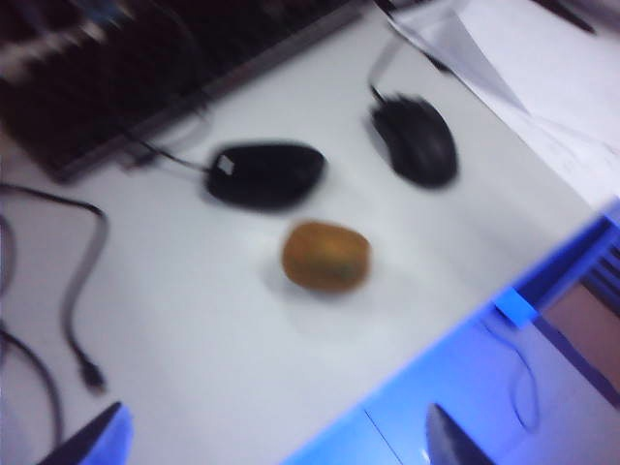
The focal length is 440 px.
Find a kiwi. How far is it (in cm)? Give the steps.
Location: (326, 256)
Endpoints: (282, 248), (369, 267)
Span in the image = √((369 − 282)² + (267 − 248)²) = 89 px
True span ≈ 6.5 cm
Depth = focal length × true span ÷ span in the image = 440 × 6.5 ÷ 89 = 32.1 cm
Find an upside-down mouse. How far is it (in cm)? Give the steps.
Location: (263, 174)
Endpoints: (206, 177), (321, 177)
Span in the image = 321 − 206 = 115 px
True span ≈ 10.3 cm
Depth = focal length × true span ÷ span in the image = 440 × 10.3 ÷ 115 = 39.4 cm
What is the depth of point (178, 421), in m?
0.298
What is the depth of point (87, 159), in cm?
40.3
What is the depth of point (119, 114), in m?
0.416
